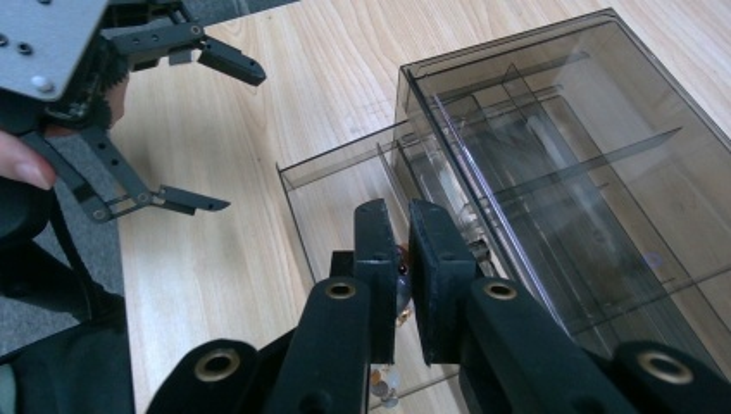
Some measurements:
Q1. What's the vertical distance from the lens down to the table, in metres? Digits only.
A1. 0.262

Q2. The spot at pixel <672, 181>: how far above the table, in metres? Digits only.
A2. 0.073

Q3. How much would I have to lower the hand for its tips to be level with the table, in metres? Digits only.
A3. 0.155

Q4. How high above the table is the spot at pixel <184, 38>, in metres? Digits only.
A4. 0.103

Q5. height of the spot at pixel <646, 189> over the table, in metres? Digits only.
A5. 0.061

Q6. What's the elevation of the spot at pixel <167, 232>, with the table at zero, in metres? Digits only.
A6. 0.000

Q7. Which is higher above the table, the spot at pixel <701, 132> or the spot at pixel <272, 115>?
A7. spot at pixel <701, 132>

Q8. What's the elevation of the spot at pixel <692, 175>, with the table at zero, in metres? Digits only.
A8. 0.082

